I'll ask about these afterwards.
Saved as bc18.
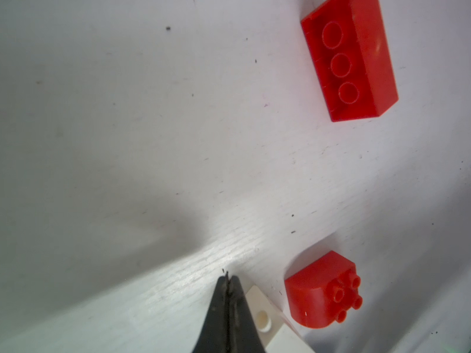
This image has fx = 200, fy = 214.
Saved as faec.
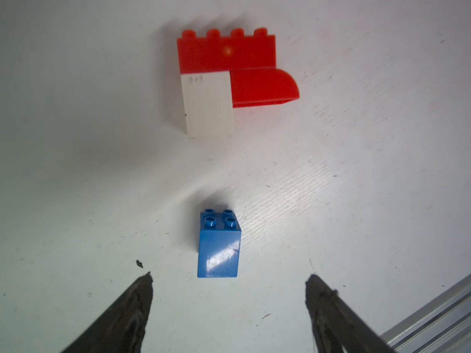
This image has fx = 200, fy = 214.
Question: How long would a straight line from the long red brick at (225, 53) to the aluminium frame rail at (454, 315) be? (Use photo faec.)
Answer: 15.7 inches

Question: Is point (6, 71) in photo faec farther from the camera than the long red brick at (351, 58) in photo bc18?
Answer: Yep

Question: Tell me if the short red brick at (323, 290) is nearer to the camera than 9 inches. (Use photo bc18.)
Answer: Yep

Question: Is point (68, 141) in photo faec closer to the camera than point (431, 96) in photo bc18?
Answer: Yep

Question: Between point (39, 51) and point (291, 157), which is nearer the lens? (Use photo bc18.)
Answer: Point (39, 51)

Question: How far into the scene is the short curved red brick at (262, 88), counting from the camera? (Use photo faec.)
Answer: 5.3 inches

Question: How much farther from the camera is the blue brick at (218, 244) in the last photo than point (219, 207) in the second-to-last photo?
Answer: 1.3 inches

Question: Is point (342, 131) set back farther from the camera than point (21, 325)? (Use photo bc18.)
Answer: Yep

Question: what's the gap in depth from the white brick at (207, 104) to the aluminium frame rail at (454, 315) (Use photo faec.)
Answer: 5.2 inches

